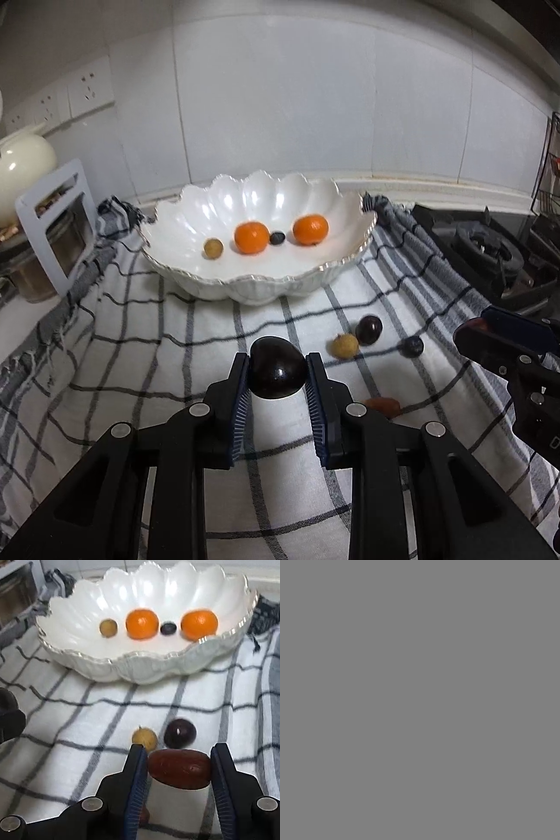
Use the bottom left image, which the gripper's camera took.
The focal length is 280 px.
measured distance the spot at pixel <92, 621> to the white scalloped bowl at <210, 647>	8.8 inches
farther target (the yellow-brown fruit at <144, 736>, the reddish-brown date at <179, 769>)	the yellow-brown fruit
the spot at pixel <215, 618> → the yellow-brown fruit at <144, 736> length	7.0 inches
